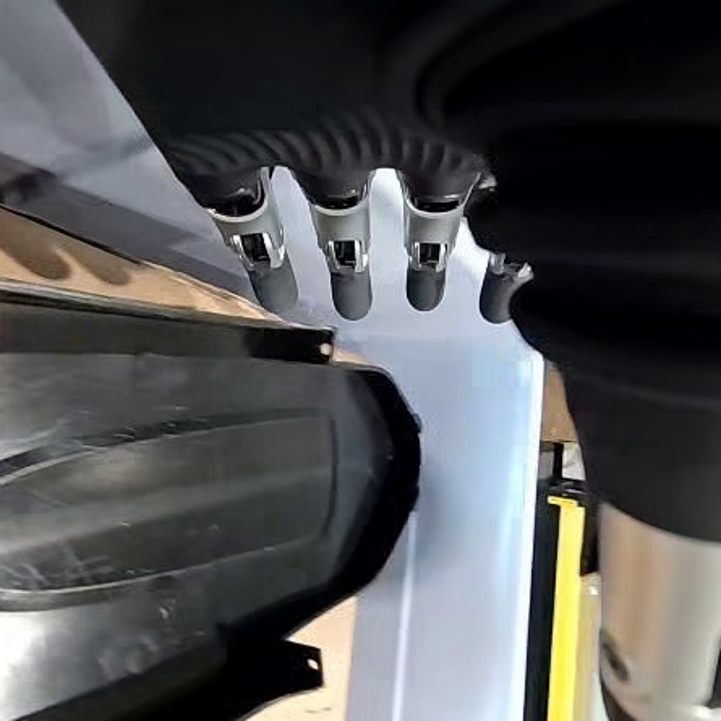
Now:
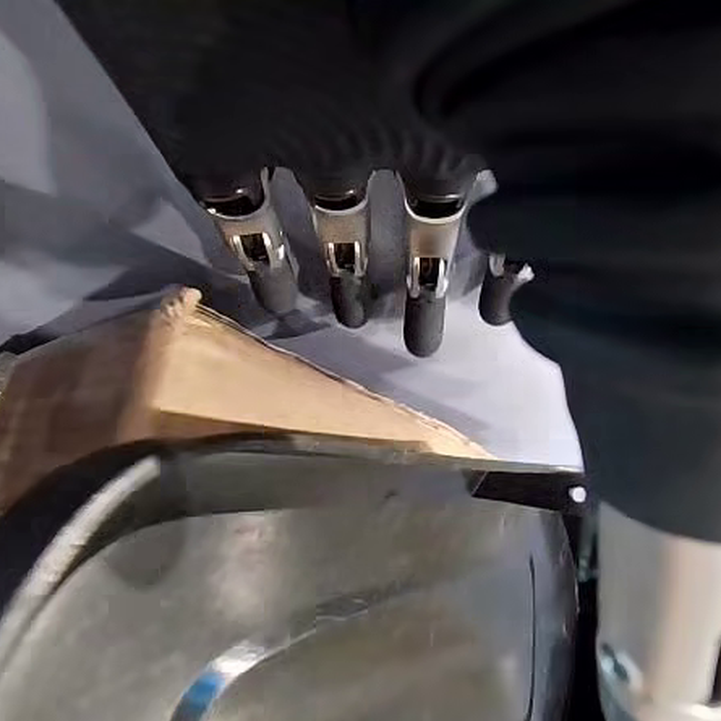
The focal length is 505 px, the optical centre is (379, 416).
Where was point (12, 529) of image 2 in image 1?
out of view
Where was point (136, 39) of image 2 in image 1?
on the gripper
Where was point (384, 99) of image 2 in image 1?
on the gripper
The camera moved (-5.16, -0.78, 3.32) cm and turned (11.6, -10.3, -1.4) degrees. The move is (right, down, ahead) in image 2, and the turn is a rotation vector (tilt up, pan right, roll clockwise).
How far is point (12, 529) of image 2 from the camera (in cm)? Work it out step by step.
In image 1: out of view, so can't triangulate
Estimated depth ~ 8.7 cm
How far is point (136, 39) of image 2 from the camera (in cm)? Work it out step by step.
In image 1: it moves with the camera, so can't triangulate
Estimated depth ~ 6.4 cm
